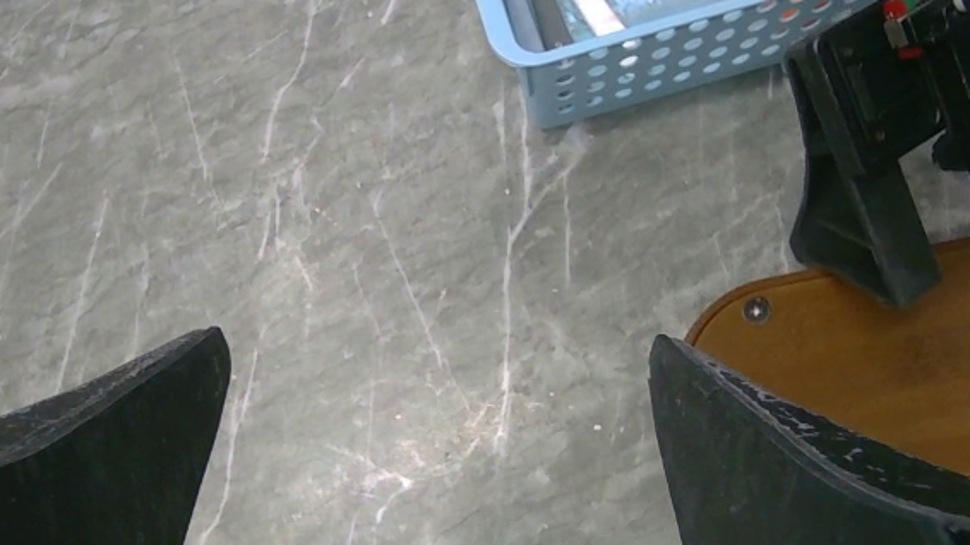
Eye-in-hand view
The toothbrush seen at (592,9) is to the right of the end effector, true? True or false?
True
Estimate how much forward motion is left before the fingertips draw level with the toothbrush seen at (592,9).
27 centimetres
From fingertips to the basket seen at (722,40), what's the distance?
25 centimetres
